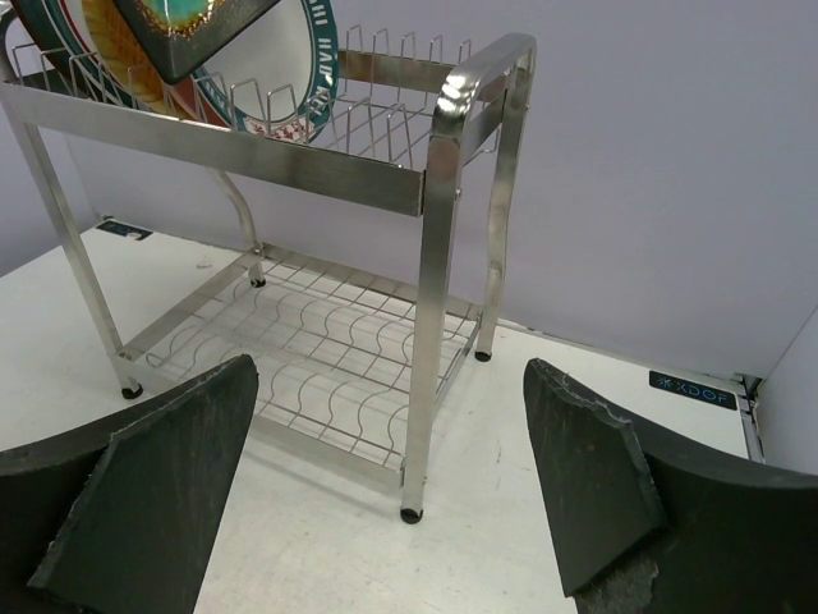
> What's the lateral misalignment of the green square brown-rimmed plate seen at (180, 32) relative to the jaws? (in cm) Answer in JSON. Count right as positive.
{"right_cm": -15.4}
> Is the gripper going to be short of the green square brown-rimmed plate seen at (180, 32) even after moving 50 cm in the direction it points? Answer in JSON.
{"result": false}
